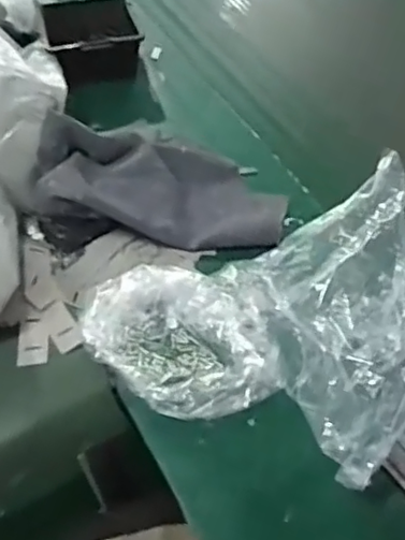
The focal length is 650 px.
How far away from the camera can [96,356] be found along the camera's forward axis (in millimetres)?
580

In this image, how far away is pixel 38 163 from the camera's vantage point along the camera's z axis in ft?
2.201

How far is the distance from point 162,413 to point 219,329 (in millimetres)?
91

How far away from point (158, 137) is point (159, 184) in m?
0.085

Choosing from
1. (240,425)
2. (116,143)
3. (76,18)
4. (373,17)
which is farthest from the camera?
(373,17)

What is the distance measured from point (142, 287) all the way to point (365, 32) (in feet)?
5.813

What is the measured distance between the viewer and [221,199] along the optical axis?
0.720 m

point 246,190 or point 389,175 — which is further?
point 246,190

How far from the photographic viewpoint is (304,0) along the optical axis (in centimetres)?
203.1

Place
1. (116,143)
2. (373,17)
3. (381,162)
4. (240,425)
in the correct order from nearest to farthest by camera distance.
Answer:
1. (240,425)
2. (381,162)
3. (116,143)
4. (373,17)

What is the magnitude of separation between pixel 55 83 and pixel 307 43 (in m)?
1.531

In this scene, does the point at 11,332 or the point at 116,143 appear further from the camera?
the point at 116,143

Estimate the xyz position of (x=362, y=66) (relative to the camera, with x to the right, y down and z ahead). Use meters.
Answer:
(0.523, -0.667, 2.109)

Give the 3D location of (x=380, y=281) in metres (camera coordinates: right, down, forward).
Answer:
(0.179, 0.012, 0.645)

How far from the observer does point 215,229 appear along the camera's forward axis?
0.691 m

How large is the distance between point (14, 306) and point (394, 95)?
181.7 centimetres

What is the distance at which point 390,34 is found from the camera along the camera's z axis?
6.785 feet

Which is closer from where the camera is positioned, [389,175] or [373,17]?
[389,175]

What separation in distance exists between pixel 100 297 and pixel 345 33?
1763 millimetres

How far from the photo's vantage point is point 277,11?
2062 millimetres

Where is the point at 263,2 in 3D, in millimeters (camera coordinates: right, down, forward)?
(194, -843, 2060)

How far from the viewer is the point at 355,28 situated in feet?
6.834

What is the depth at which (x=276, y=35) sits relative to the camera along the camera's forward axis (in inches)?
82.83
